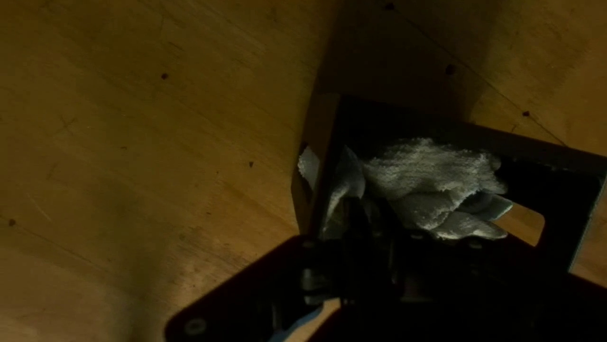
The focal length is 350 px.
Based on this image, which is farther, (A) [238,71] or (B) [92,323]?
(B) [92,323]

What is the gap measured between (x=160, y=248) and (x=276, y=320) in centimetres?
22.1

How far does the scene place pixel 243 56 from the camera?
0.869ft

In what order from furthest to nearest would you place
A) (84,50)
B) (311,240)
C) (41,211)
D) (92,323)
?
(92,323) → (41,211) → (84,50) → (311,240)

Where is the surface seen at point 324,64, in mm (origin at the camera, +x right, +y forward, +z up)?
(15, 271, 84)

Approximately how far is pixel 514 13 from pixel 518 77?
0.05 meters

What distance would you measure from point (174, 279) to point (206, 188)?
0.09 meters

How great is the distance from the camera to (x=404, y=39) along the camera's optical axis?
27.2 cm

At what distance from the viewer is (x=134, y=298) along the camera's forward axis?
0.991ft

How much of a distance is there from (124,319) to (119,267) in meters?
0.05

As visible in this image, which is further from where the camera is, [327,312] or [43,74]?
[327,312]

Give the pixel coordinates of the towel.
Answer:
[426,166]

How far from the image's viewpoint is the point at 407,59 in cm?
27.5

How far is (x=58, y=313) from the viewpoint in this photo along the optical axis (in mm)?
300

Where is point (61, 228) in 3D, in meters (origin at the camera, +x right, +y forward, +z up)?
(-0.198, 0.283, -0.045)

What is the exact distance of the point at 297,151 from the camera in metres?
0.28

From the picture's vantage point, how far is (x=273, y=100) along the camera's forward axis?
274mm

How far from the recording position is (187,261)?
0.978 feet
